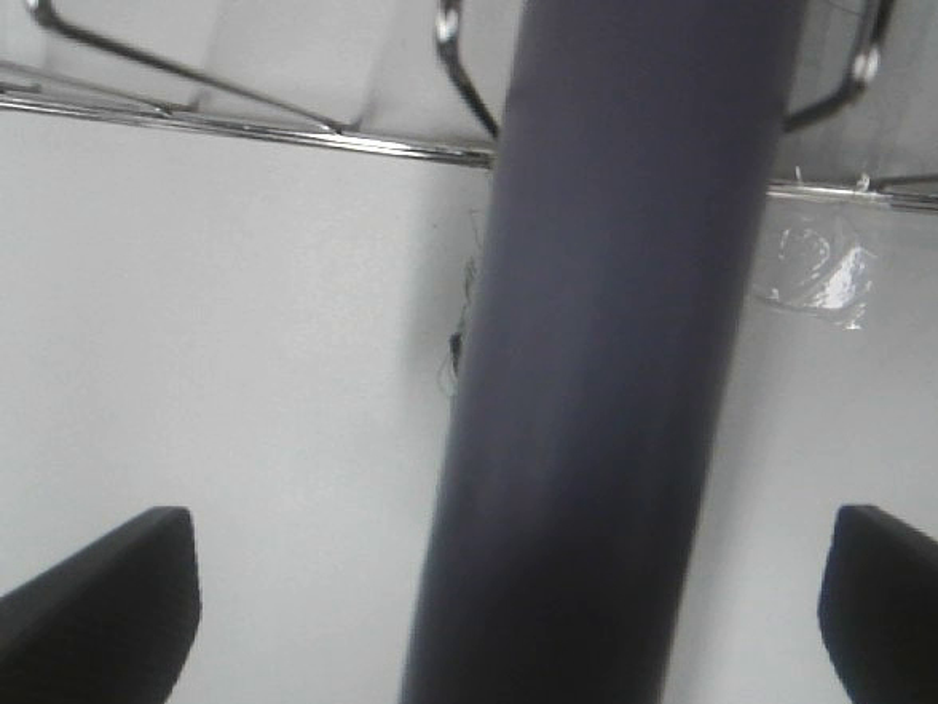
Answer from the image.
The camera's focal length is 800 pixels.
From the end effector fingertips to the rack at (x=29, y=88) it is 157 mm.
